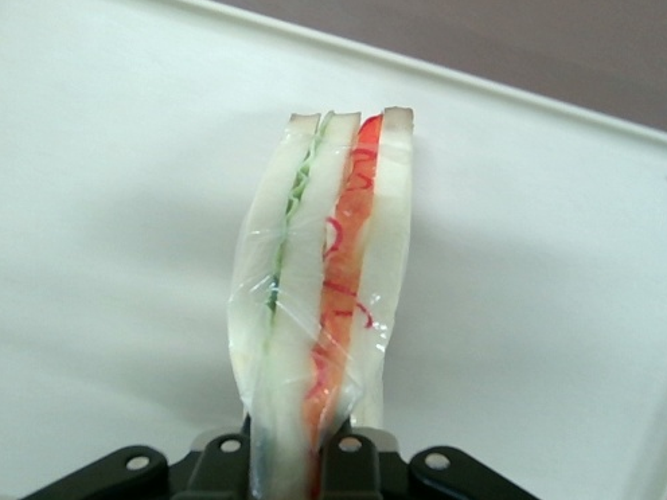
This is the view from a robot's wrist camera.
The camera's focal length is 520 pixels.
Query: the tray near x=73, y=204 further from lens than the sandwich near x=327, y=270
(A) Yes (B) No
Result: A
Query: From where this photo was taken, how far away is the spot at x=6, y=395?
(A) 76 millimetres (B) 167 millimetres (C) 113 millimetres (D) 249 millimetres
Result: D
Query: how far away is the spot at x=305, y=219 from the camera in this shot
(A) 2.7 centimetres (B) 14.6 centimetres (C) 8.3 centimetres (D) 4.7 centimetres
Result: B
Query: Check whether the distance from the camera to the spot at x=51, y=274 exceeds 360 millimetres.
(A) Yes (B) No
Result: B
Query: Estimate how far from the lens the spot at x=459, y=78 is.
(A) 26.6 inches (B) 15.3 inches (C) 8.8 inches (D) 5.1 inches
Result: C
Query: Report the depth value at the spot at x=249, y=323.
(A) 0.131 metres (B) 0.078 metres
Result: A
